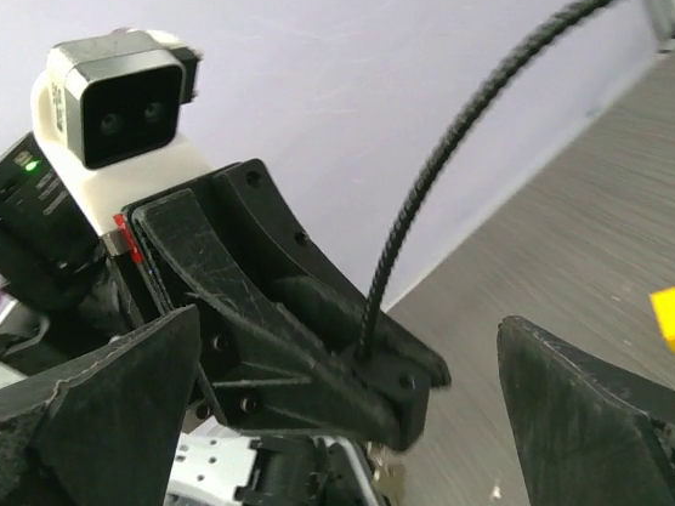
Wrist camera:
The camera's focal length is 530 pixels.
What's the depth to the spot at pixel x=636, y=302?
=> The camera is 20.0 inches from the spot at pixel x=636, y=302.
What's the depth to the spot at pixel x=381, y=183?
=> The camera is 29.8 inches from the spot at pixel x=381, y=183.
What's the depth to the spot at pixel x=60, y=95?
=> The camera is 7.2 inches from the spot at pixel x=60, y=95.
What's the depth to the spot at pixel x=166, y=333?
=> The camera is 5.0 inches from the spot at pixel x=166, y=333.
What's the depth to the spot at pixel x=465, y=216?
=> The camera is 32.3 inches from the spot at pixel x=465, y=216.
